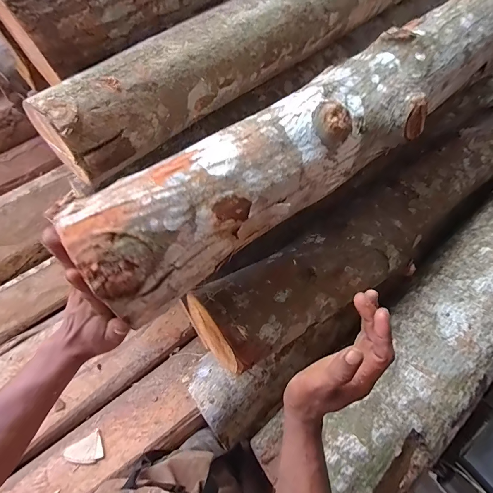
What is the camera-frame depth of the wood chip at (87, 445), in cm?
68.2
